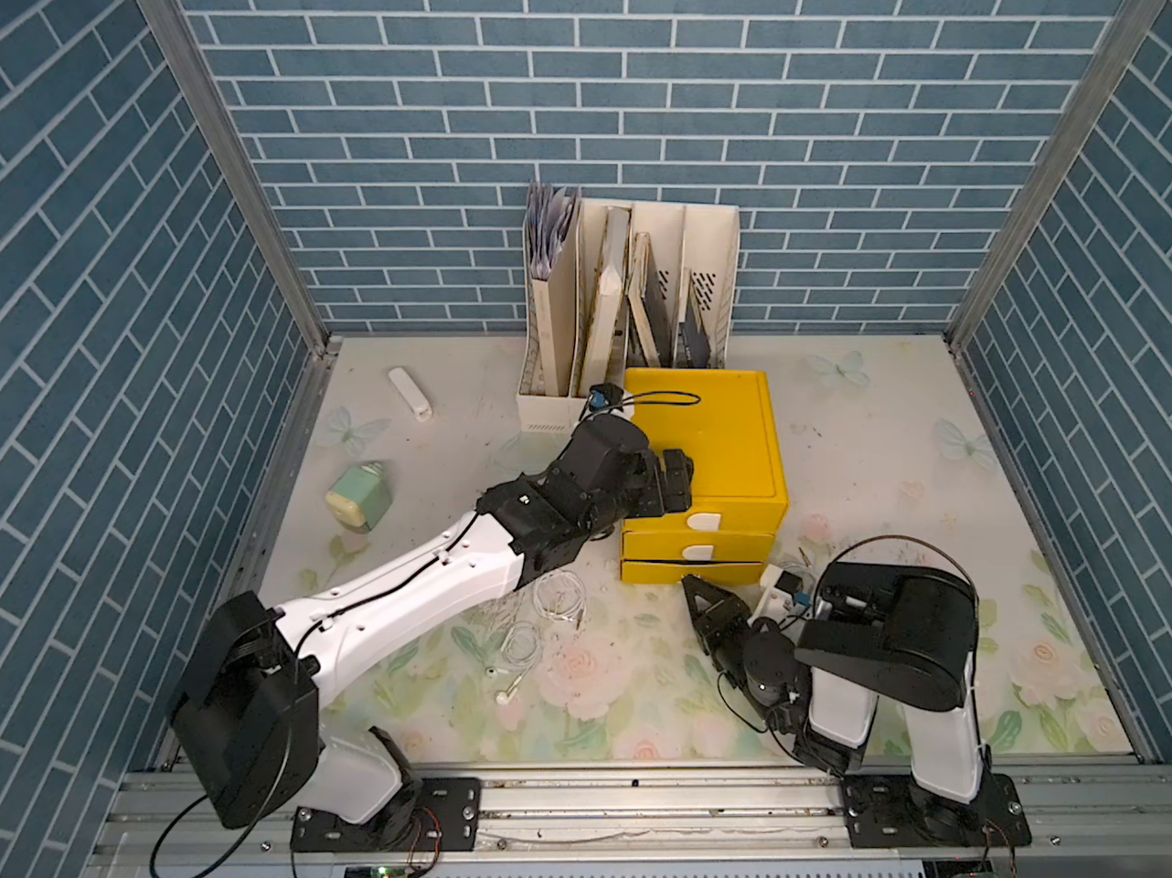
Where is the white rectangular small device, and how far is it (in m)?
(420, 408), 1.095 m
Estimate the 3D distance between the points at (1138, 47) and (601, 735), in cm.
109.2
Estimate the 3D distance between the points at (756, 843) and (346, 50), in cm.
108.6
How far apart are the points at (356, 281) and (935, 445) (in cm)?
101.7
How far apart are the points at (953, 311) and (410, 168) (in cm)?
97.7
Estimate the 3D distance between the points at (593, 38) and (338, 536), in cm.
77.0
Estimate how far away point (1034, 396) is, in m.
1.058
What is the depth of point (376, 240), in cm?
111.7
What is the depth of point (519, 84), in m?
0.914
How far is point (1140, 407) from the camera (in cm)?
84.7
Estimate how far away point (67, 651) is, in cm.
69.2
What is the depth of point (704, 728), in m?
0.817
